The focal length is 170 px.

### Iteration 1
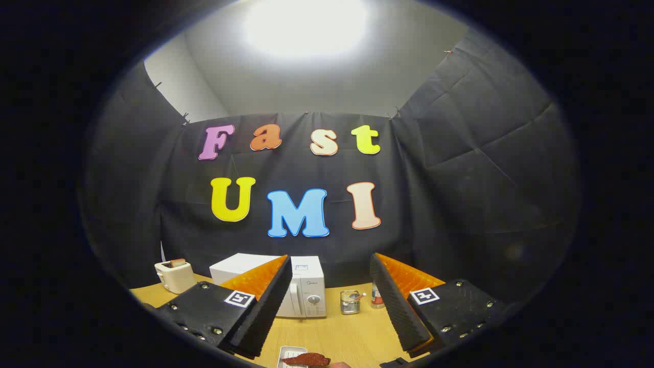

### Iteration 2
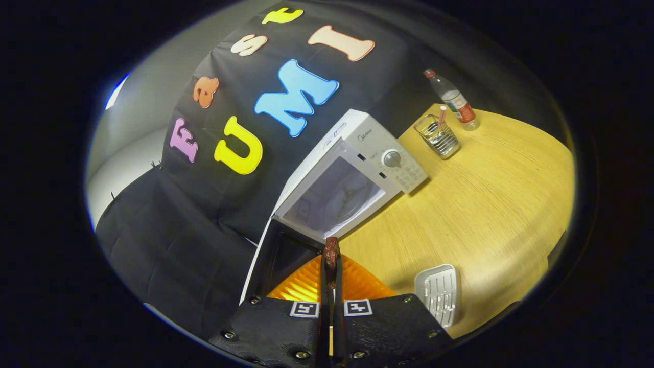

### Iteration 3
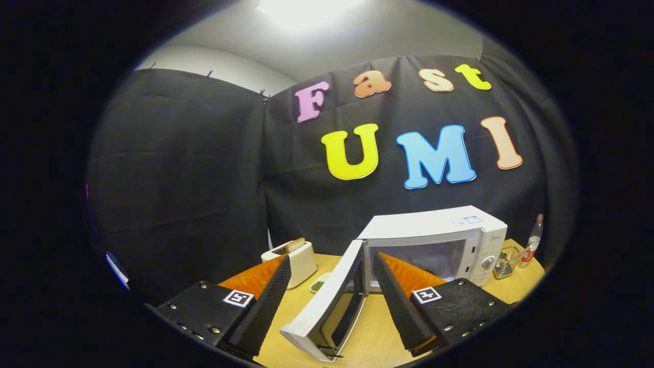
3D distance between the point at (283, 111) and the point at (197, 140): 65 centimetres
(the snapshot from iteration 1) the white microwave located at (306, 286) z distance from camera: 44 centimetres
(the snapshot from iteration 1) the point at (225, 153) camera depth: 99 centimetres
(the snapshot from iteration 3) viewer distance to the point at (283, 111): 104 centimetres
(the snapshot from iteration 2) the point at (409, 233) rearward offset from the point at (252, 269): 6 centimetres
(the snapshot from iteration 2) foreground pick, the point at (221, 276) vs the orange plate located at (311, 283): the orange plate located at (311, 283)
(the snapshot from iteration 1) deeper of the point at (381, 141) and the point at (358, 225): the point at (381, 141)
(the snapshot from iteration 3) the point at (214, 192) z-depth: 72 centimetres
